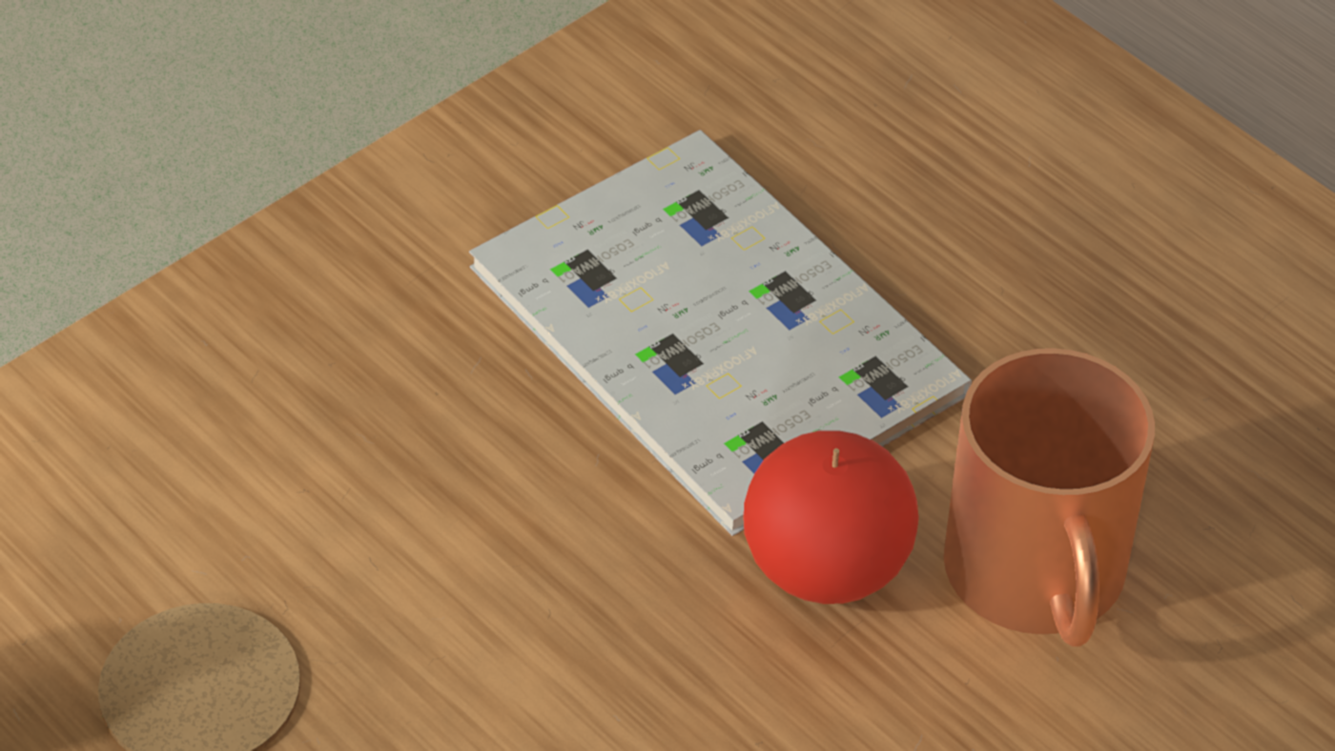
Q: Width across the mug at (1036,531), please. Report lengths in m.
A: 0.08 metres
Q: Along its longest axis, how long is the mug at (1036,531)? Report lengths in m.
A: 0.13 metres
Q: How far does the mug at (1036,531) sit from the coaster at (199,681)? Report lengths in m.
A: 0.37 metres
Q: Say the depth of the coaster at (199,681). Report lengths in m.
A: 1.40 metres
